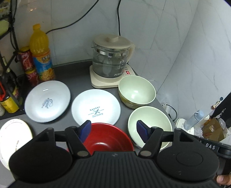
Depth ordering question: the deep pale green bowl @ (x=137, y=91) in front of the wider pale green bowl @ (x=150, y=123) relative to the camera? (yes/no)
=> no
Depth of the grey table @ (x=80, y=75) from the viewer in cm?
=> 50.8 cm
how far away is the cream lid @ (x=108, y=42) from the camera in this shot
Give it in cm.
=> 36.2 cm
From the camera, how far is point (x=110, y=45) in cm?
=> 35.3 cm
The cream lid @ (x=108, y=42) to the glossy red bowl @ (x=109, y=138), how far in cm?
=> 32.5 cm
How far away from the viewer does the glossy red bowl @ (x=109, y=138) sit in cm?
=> 29.7 cm
